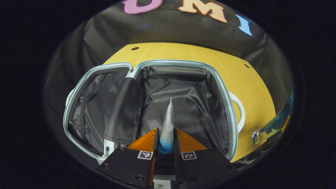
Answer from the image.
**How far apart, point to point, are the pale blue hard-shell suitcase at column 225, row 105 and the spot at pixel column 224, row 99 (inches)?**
Approximately 0.6 in

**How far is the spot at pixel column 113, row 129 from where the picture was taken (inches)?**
Approximately 4.7 in

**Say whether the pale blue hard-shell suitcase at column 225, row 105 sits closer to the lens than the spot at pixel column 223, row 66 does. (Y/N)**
Y

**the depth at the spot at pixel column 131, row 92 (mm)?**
Approximately 179 mm

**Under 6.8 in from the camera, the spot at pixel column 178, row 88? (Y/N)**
N

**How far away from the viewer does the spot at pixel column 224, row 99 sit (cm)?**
Approximately 16.2 cm

